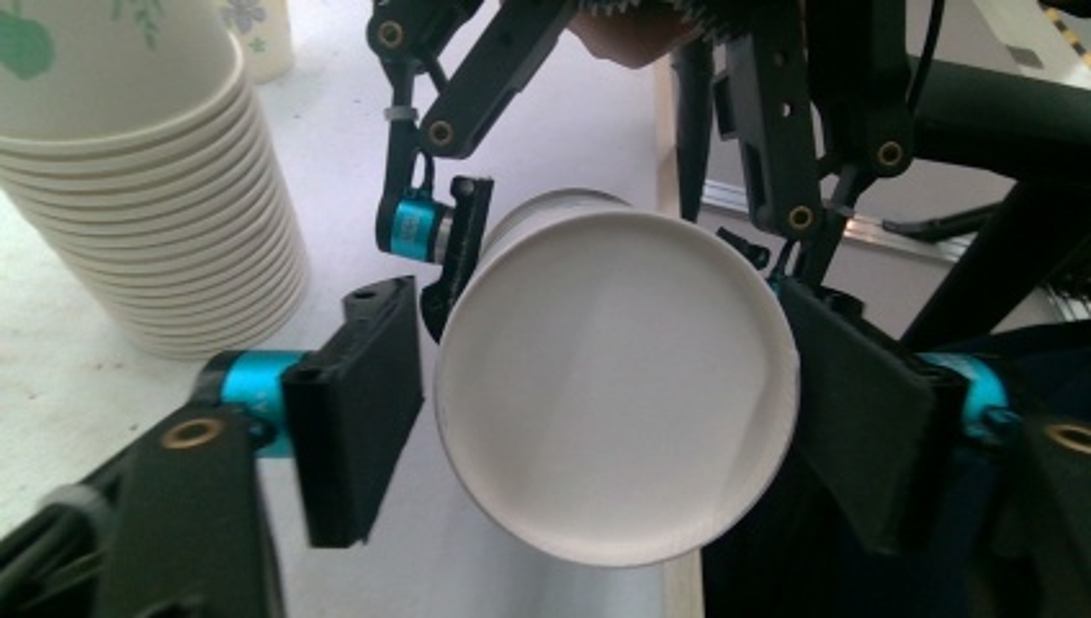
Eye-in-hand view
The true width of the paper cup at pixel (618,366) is 5.0 centimeters.
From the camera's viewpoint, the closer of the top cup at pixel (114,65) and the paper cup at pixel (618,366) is the paper cup.
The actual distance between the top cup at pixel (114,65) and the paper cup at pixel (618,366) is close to 13.6 centimeters.
